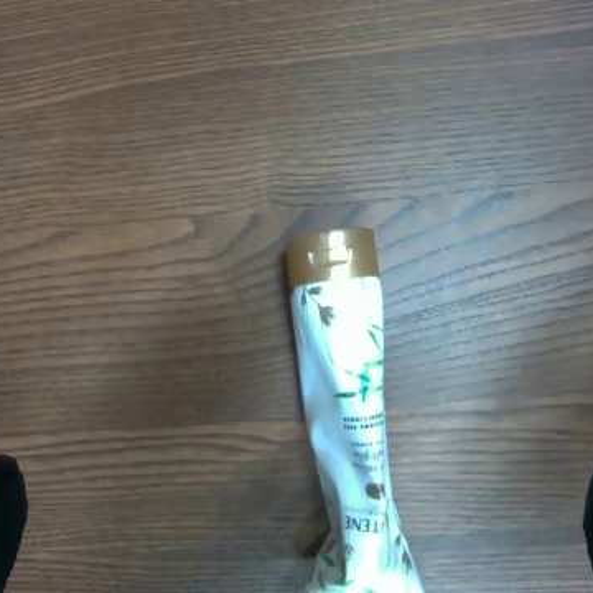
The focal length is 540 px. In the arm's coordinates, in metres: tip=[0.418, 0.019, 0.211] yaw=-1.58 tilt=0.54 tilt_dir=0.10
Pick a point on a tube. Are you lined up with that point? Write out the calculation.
Tube: at (346, 410)
Spot straight below the gripper: (315, 393)
Offset right in the image ~ 0.015 m
Offset up in the image ~ -0.007 m
Image right, in the arm's axes = (cos(yaw), sin(yaw)) = (cos(-1.58), sin(-1.58)) = (-0.009, -1.000)
Image up, in the arm's axes = (-sin(yaw), cos(yaw)) = (1.000, -0.009)
Move = offset right * image right + offset up * image up = 0.015 * (-0.009, -1.000) + (-0.007) * (1.000, -0.009) = (-0.007, -0.015) m
Goal = tip + move = (0.418, 0.019) + (-0.007, -0.015) = (0.411, 0.004) m
Length of the move = sqrt((-0.007)**2 + (-0.015)**2) = 0.017 m
Lined up (within 0.02 m)? 0.017 < 0.02, so yes
